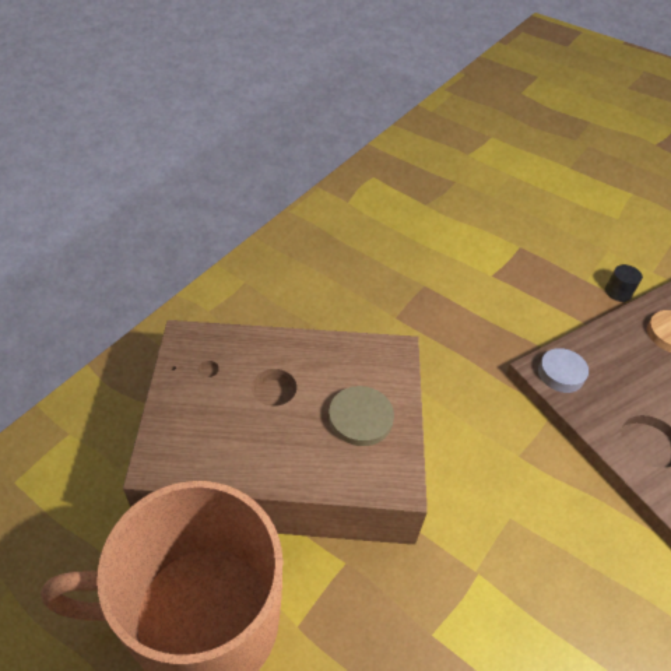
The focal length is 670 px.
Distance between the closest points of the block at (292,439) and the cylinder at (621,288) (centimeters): 20.5 centimeters
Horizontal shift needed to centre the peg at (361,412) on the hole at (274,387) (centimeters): 6.4 centimeters
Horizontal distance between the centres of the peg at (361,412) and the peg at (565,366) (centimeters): 17.4 centimeters
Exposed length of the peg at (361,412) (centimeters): 0.7 centimeters
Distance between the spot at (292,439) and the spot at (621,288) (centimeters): 33.2 centimeters
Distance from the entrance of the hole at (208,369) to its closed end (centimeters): 0.6 centimeters
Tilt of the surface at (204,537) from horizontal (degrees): 88 deg
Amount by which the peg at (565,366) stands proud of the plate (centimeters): 1.0 centimeters
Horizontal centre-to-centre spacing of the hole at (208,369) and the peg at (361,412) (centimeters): 11.3 centimeters
